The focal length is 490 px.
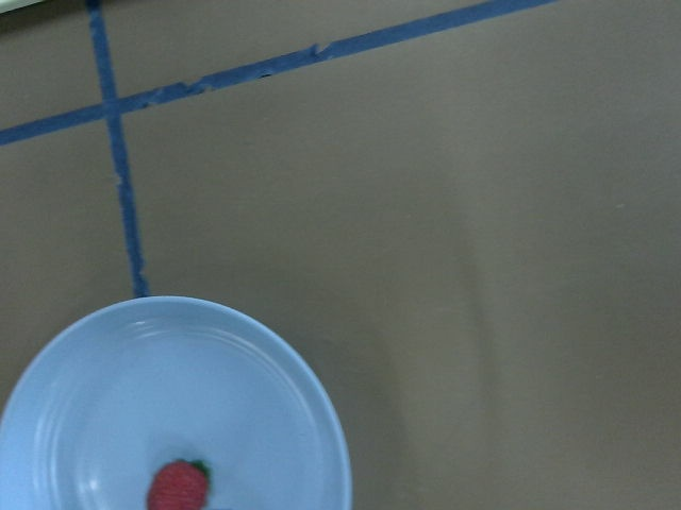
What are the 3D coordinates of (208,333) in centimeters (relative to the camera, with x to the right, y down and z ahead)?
(-7.5, 4.5, 27.6)

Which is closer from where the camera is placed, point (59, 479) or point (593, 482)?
point (593, 482)

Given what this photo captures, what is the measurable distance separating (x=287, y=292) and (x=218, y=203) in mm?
67

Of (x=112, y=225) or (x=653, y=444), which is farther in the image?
(x=112, y=225)

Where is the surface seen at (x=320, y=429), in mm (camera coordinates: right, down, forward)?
(-11, 95, 266)

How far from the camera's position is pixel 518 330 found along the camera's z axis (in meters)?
0.27

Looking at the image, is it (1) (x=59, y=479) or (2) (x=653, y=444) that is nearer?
(2) (x=653, y=444)

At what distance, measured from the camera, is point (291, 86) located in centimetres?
28.9

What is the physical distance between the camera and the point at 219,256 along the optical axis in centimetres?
28.9

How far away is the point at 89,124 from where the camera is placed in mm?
301

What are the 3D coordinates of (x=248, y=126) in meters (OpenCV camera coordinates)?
(-0.055, -0.075, 0.290)

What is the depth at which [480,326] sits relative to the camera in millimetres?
271

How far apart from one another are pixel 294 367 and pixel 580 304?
158mm

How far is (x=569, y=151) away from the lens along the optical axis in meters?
0.27

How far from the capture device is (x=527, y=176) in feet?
0.89

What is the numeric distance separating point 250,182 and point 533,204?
16.1 centimetres

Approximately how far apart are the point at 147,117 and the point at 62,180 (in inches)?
2.59

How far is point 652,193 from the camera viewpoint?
0.27 meters

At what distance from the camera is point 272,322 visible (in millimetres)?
283

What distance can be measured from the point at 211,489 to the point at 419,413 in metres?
0.12

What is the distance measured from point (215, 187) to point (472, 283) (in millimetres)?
159
